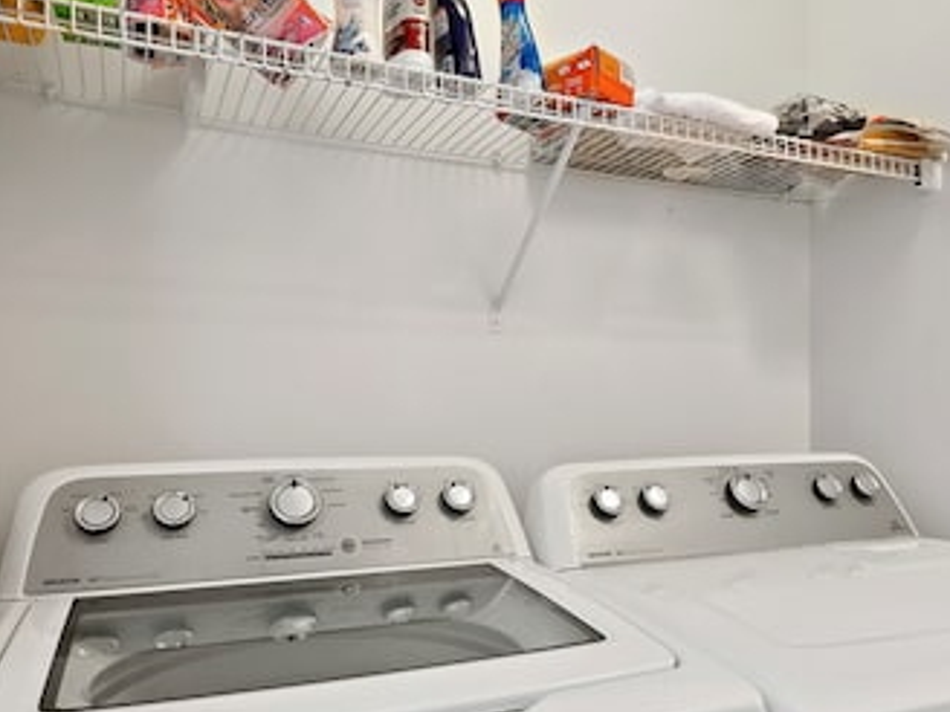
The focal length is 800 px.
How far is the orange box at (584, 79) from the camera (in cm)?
144.2
